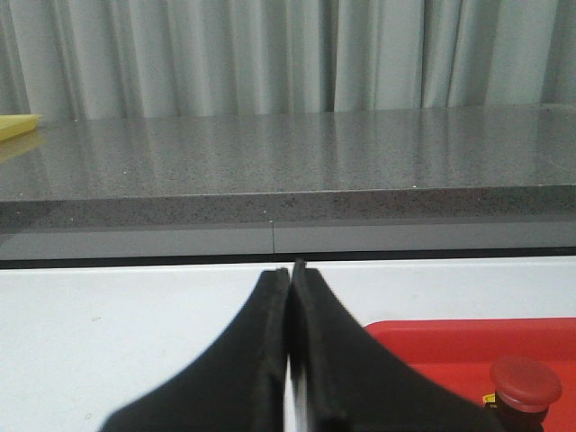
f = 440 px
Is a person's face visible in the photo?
No, there is no face in the photo.

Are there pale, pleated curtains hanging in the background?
Yes, there are.

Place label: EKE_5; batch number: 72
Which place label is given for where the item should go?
The place label given is EKE_5.

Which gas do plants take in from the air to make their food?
Carbon dioxide

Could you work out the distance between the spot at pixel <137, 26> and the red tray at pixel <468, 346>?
~1.01 meters.

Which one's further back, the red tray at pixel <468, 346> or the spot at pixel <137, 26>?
The spot at pixel <137, 26>.

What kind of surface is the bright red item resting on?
A plain white surface

